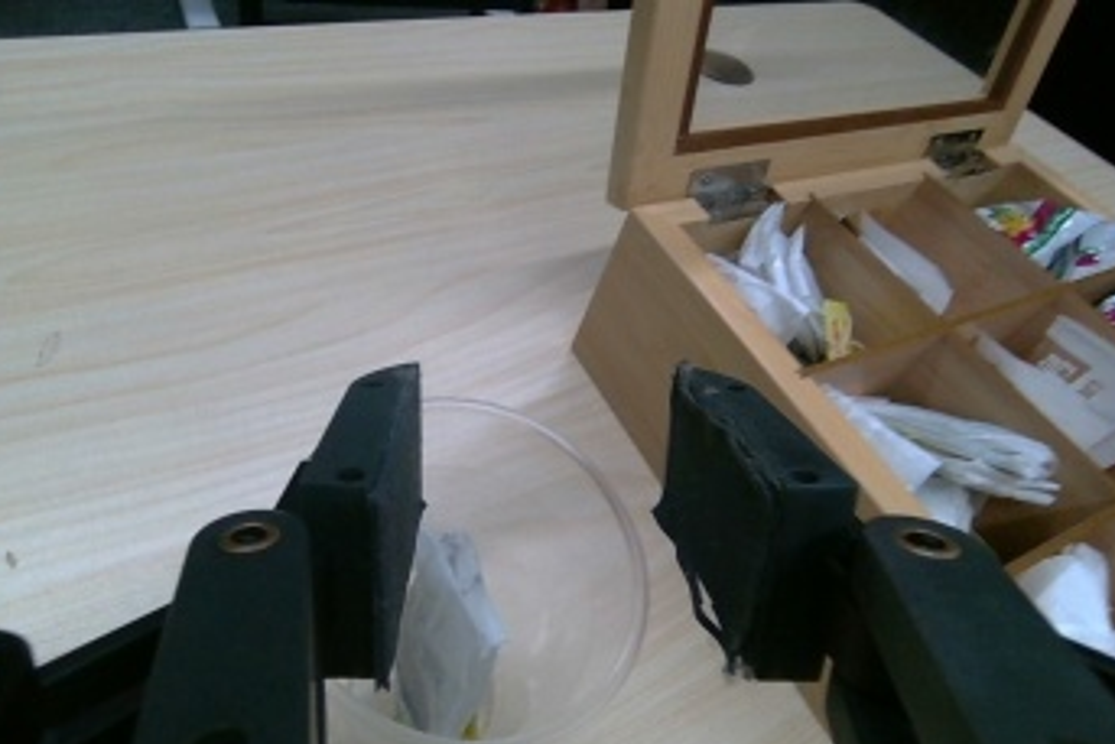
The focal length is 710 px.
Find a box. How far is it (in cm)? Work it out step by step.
Pixel: (853, 121)
Endpoints: (583, 321), (1103, 321)
Size in the image = 1103 - 583 = 520 px
True size ≈ 18.6 cm
Distance from the camera = focal length × true size / size in the image = 710 × 18.6 / 520 = 25.4 cm
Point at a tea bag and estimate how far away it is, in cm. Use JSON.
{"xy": [450, 641], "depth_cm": 15.5}
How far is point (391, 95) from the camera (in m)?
0.395
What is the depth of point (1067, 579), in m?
0.188
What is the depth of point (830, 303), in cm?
24.2
